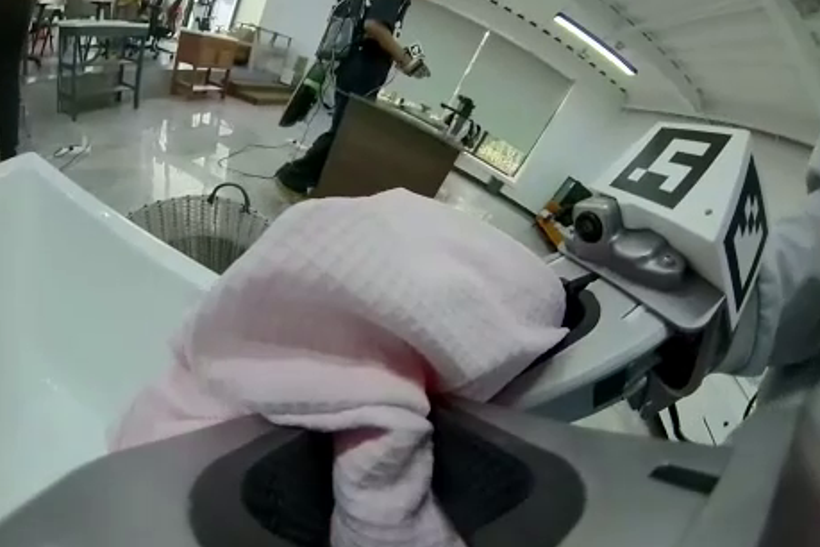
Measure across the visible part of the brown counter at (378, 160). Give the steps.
True span ≈ 46.4 cm
Opposite edges: (332, 142), (440, 185)
Span in pixels = √((440 − 332)² + (185 − 142)²) = 116 px
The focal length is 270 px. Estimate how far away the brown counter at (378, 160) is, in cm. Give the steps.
Depth = focal length × true span ÷ span in pixels = 270 × 46.4 ÷ 116 = 108.0 cm
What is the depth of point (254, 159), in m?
1.87
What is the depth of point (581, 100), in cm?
368.8
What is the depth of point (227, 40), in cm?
222.4
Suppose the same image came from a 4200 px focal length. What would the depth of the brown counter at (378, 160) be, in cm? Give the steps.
Depth = focal length × true span ÷ span in pixels = 4200 × 46.4 ÷ 116 = 1680.0 cm
